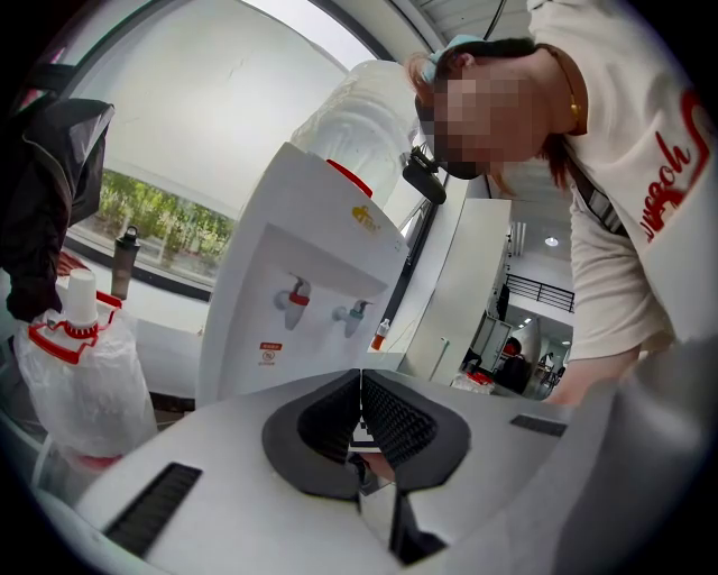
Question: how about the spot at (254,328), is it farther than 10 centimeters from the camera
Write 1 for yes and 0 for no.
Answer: 1

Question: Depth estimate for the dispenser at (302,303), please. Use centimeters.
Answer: 19.6 centimeters.

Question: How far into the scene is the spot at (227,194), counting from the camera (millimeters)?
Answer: 637 millimeters.

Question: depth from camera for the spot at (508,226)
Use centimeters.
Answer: 101.9 centimeters.

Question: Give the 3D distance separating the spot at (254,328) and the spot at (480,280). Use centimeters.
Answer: 133.9 centimeters.

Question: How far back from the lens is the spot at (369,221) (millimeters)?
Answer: 249 millimeters.

